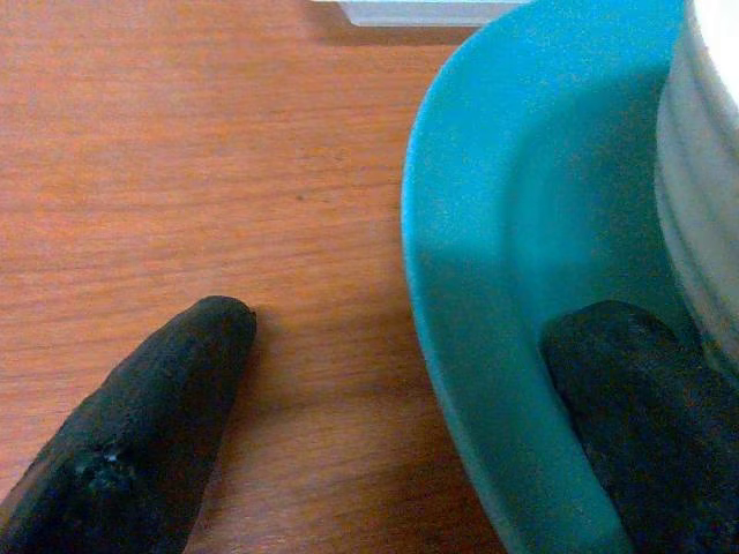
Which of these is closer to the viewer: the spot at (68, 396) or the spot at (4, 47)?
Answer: the spot at (68, 396)
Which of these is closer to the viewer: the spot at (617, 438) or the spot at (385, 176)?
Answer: the spot at (617, 438)
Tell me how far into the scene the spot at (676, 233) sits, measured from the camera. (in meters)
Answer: 0.088 metres
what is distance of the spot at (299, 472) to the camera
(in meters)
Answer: 0.091 metres
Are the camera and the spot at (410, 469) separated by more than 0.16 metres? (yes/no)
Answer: no
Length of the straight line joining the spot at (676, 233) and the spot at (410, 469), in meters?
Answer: 0.069 metres
